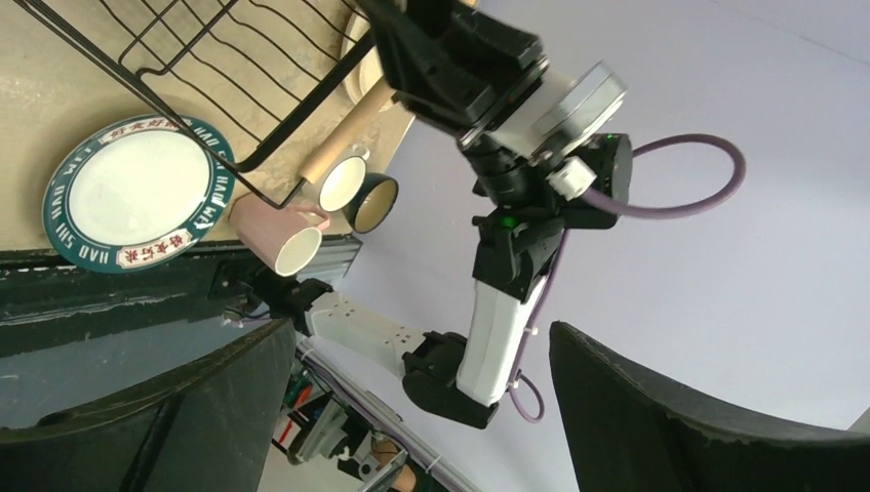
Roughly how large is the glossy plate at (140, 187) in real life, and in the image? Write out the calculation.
Actual span: about 17.3 cm
Edges: (71, 260), (192, 139)
Apparent span = sqrt((192 - 71)^2 + (260 - 139)^2) = 171 px
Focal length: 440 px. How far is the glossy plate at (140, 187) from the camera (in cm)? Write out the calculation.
Distance from the camera = focal length * actual span / apparent span = 440 * 17.3 / 171 = 44.5 cm
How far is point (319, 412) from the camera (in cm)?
145.3
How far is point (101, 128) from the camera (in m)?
0.41
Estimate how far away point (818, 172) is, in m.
0.72
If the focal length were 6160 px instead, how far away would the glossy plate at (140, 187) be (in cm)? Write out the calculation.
Distance from the camera = focal length * actual span / apparent span = 6160 * 17.3 / 171 = 623.2 cm
